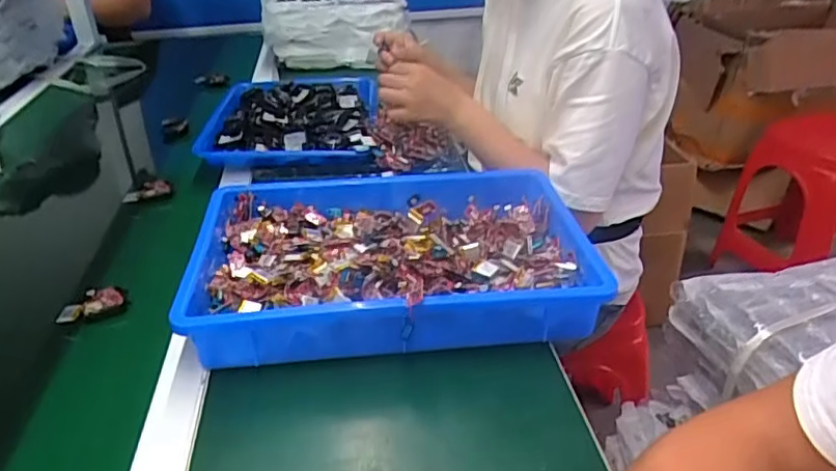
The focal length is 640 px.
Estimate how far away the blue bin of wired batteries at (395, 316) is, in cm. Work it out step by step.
Opposite edges: (169, 310), (615, 274)
Actual size: about 44.3 cm
Size in the image = sqrt((615 - 169)^2 + (310 - 274)^2) = 447 px
Distance from the camera = focal length * actual size / size in the image = 640 * 44.3 / 447 = 63.4 cm
